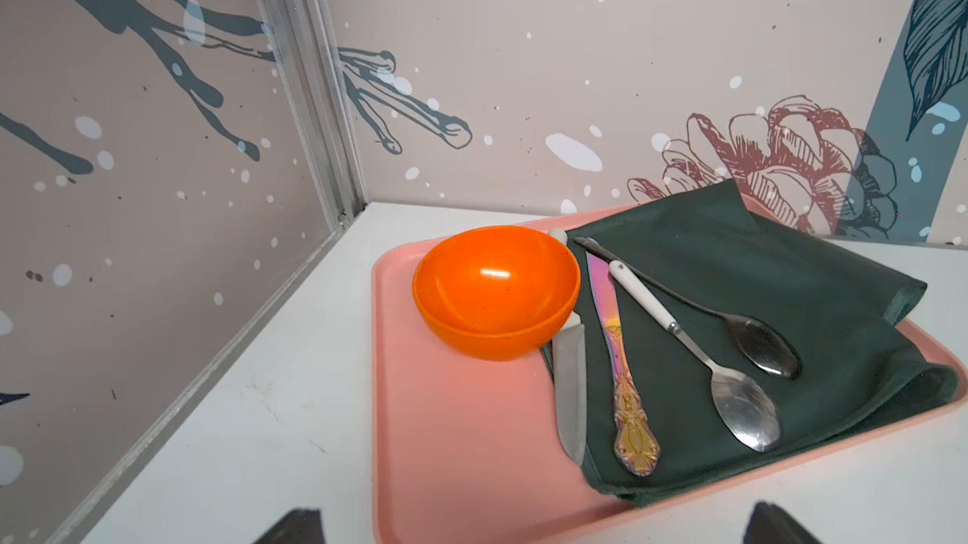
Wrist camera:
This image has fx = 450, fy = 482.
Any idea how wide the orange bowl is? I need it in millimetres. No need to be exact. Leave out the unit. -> 109
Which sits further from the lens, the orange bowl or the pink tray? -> orange bowl
